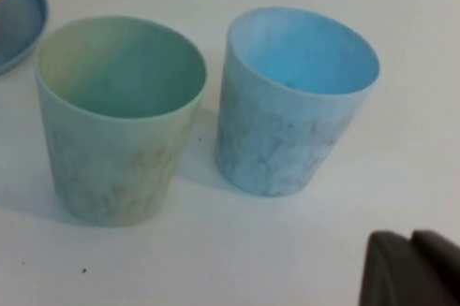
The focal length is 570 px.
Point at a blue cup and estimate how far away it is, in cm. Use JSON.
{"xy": [294, 99], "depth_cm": 26.3}
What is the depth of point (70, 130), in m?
0.239
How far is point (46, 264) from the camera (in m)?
0.277
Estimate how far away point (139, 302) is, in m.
0.270
